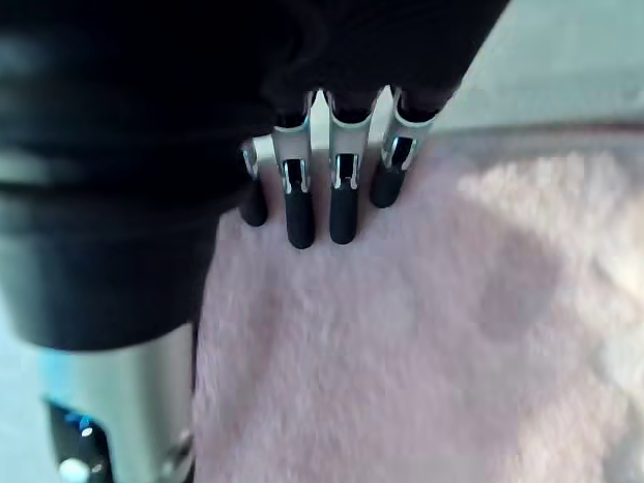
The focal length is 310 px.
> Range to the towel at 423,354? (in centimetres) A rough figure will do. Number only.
14
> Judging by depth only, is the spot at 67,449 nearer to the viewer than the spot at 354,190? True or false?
True
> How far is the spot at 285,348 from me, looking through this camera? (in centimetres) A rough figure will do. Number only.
14
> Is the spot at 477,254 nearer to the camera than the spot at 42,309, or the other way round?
spot at 42,309
